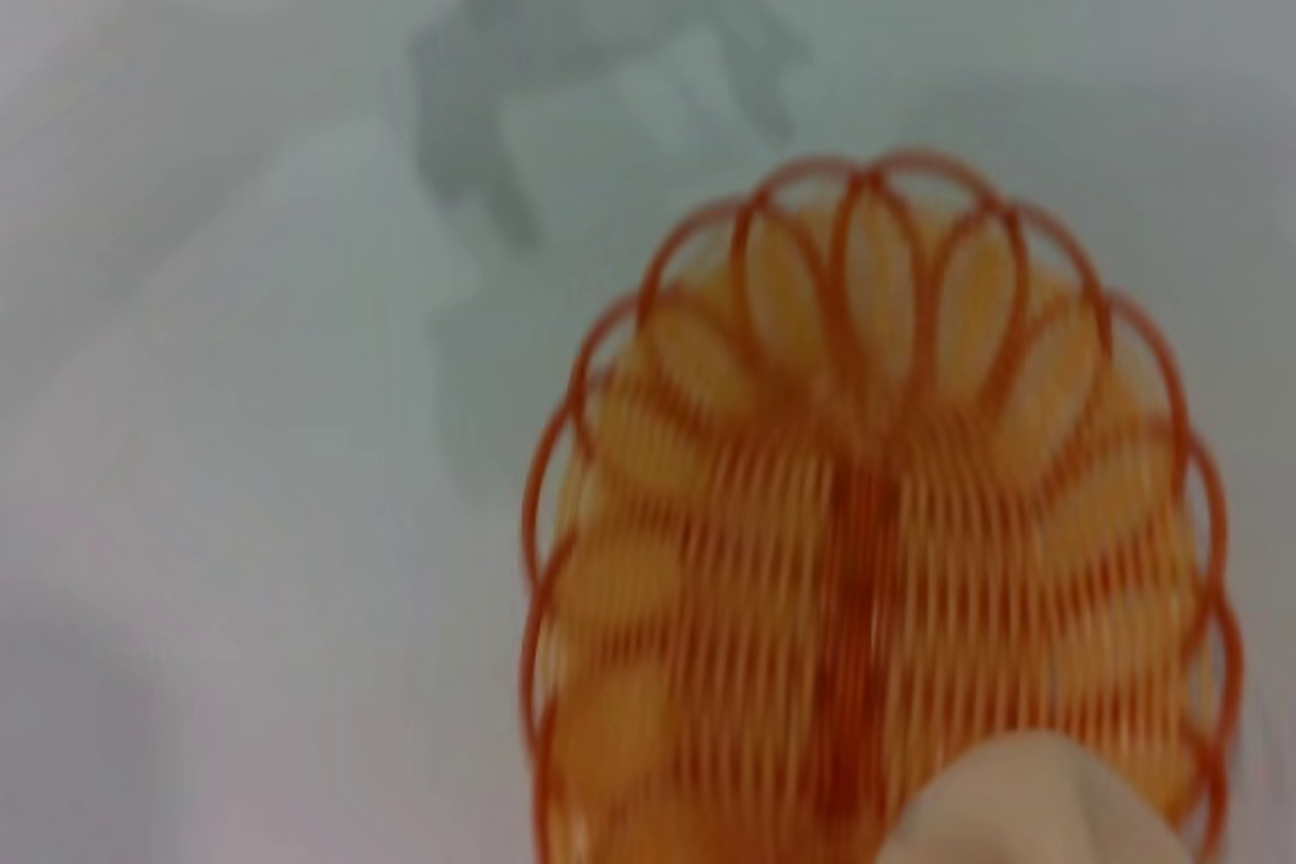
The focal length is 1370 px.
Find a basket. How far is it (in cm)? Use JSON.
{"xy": [874, 479], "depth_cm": 30.4}
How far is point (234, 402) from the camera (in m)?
0.340
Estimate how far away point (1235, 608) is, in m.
0.322
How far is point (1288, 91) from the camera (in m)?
0.394
